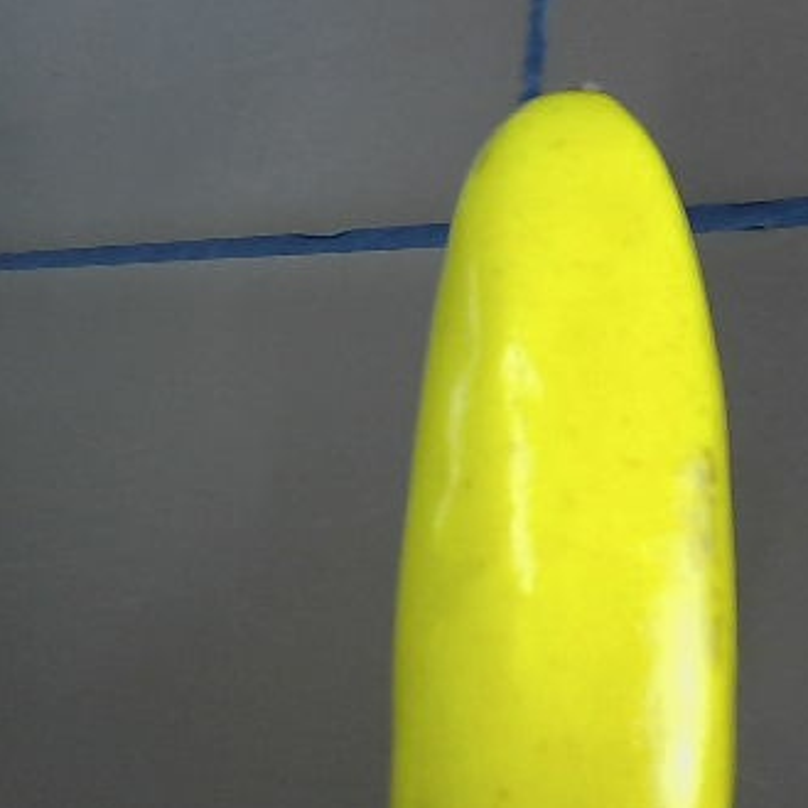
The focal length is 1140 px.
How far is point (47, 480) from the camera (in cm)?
58.2
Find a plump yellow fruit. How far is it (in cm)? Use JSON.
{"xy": [563, 760], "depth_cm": 11.3}
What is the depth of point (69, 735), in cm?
53.4
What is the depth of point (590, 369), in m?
0.13
